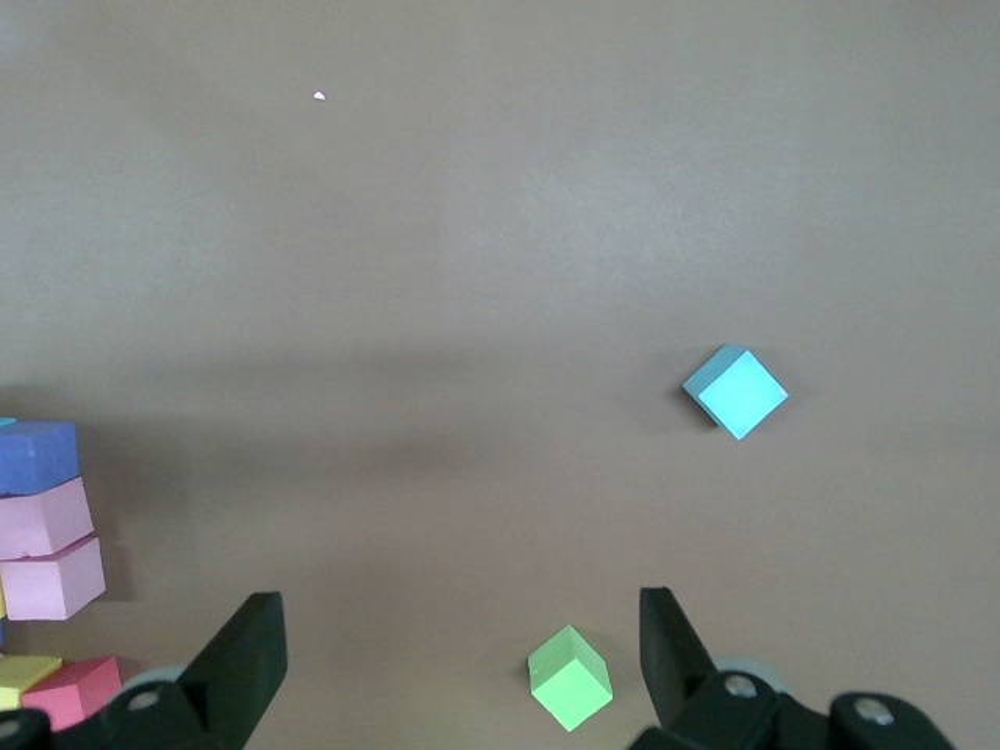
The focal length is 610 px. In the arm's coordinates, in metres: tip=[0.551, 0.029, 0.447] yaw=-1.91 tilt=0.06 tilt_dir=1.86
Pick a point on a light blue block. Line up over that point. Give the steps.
Light blue block: at (735, 389)
Going straight down, the gripper lands at: (511, 368)
Offset right in the image: about 0.203 m
Offset up in the image: about -0.014 m
Image right, in the arm's axes = (cos(yaw), sin(yaw)) = (cos(-1.91), sin(-1.91)) = (-0.333, -0.943)
Image up, in the arm's axes = (-sin(yaw), cos(yaw)) = (0.943, -0.333)
Move = offset right * image right + offset up * image up = 0.203 * (-0.333, -0.943) + (-0.014) * (0.943, -0.333) = (-0.081, -0.187) m
Target = tip + move = (0.551, 0.029) + (-0.081, -0.187) = (0.470, -0.158) m
Length of the move = sqrt((-0.081)^2 + (-0.187)^2) = 0.204 m
Lined up before the move (within 0.02 m)? 0.204 >= 0.02, so no
